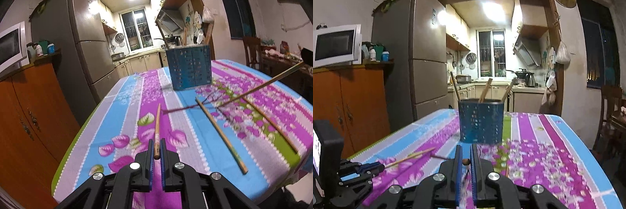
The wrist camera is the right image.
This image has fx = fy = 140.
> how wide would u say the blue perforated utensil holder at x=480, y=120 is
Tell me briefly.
About 0.140 metres across.
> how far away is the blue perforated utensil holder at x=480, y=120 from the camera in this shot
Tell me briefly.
Depth: 0.438 metres.
